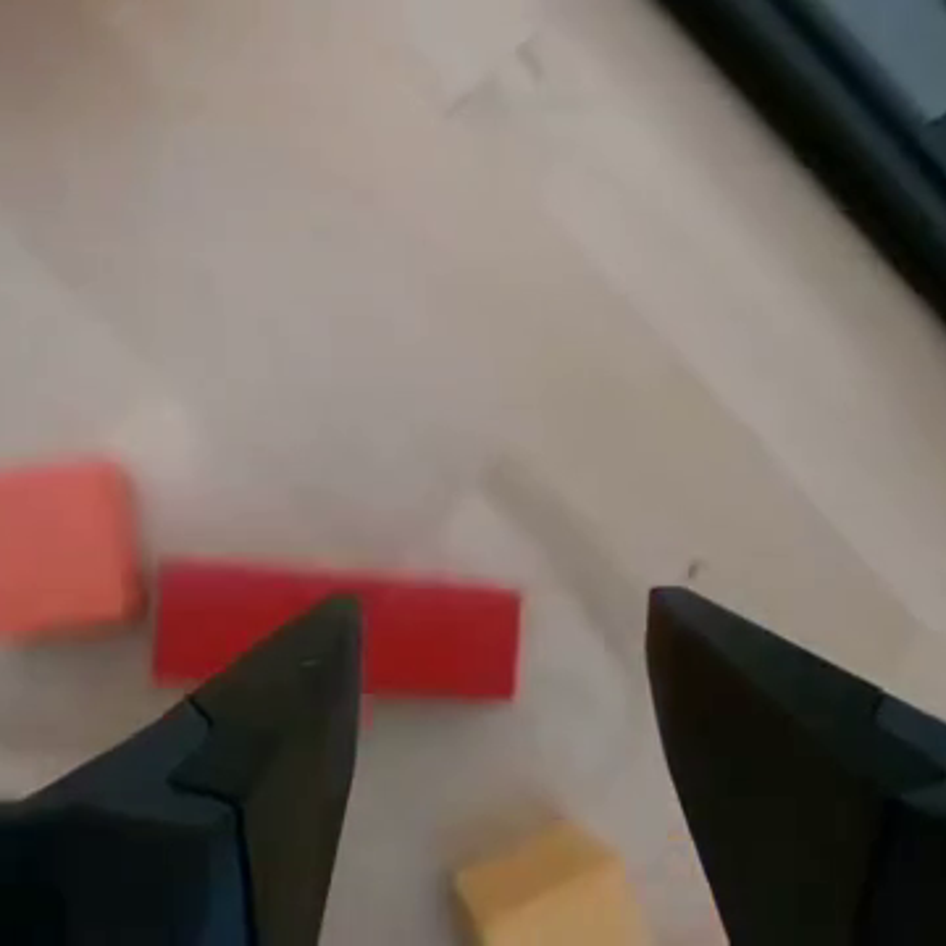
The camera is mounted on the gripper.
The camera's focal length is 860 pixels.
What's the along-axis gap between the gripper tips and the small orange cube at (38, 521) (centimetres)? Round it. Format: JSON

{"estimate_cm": 5}

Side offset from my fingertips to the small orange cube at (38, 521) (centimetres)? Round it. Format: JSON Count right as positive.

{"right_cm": -8}

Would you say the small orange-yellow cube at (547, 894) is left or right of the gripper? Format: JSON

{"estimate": "right"}

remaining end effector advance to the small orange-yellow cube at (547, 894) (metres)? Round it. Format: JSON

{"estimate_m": 0.03}

